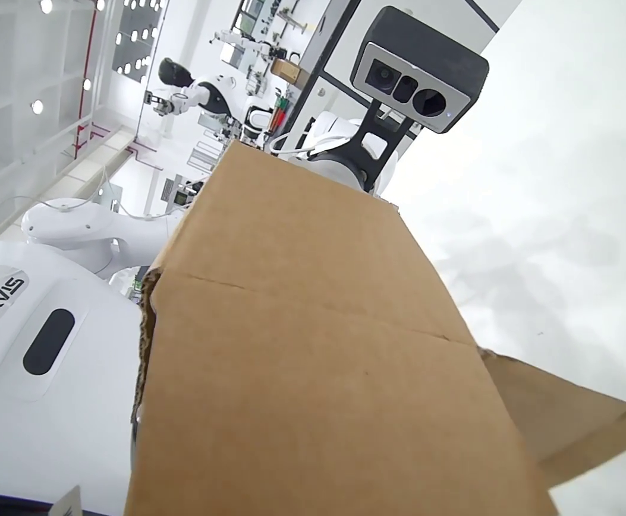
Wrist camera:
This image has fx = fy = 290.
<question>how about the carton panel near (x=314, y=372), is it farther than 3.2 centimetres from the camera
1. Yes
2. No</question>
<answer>1</answer>
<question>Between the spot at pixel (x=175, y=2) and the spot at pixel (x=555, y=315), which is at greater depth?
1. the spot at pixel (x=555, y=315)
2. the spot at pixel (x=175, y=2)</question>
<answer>2</answer>
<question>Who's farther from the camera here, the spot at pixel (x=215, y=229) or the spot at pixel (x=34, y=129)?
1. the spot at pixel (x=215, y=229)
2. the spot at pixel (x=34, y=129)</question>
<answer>2</answer>
